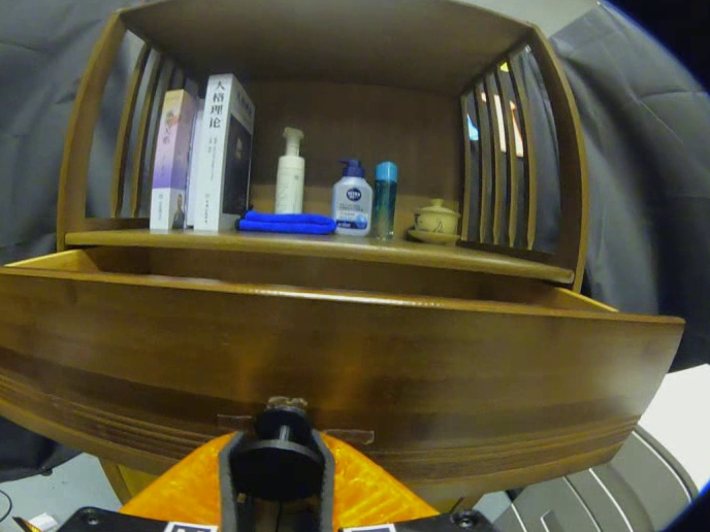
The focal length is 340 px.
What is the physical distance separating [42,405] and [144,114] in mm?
467

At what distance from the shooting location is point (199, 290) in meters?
0.116

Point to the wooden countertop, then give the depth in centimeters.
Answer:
[485,260], 29.3 centimeters

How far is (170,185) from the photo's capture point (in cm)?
39.0

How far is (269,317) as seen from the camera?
4.73 inches

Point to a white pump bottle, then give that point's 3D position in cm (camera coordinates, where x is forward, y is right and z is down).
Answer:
(290, 171), at (50.8, -9.5, -17.2)

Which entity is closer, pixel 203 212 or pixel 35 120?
pixel 203 212

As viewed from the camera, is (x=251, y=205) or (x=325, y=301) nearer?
(x=325, y=301)

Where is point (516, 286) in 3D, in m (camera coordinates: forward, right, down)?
(0.339, 0.178, 0.019)

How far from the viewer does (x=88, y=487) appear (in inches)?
18.92

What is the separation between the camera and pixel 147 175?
42.4cm

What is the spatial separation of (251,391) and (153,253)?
0.325 metres

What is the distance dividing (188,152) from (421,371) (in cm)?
45.3

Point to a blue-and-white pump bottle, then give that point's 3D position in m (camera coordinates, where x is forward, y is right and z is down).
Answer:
(352, 199), at (0.508, -0.001, -0.116)

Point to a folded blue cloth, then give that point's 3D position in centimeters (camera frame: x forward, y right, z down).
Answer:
[287, 224], at (45.3, -9.0, -6.7)

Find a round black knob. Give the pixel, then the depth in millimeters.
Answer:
[279, 459], 92 millimeters

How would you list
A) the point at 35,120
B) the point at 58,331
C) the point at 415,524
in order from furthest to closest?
the point at 35,120
the point at 58,331
the point at 415,524

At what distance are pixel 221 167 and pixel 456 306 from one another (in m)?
0.385

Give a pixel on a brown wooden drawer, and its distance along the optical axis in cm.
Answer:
(299, 354), 12.3 cm

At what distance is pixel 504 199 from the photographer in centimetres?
47.5

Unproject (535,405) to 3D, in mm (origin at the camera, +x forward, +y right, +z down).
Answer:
(140, 96, 75)

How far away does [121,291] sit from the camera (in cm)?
11.3

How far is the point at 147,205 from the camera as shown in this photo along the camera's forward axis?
1.411 feet
